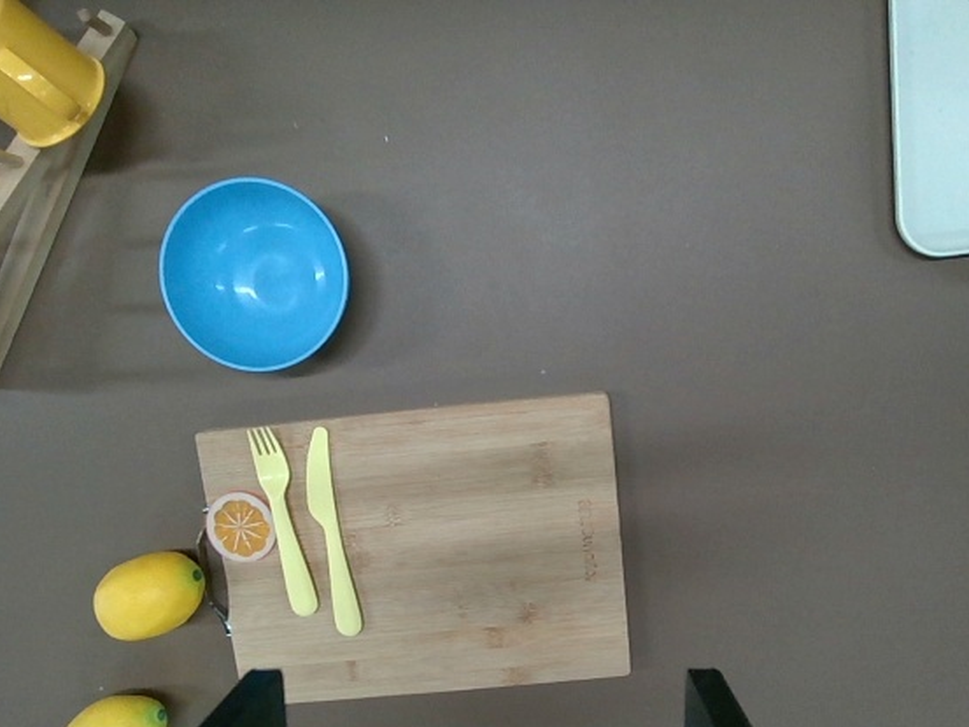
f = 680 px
### If a report wrongly lists one of the cutting board @ (482, 526) or the orange @ (237, 521) as the smaller, which one does it list?
the cutting board

### With a single light equally far from each, which of the cutting board @ (482, 526) or the orange @ (237, 521) would shade a bigger patch of the surface behind it?
the cutting board

### The orange @ (237, 521) lands on which side, right or left, if the image is flipped side-to-side?
right

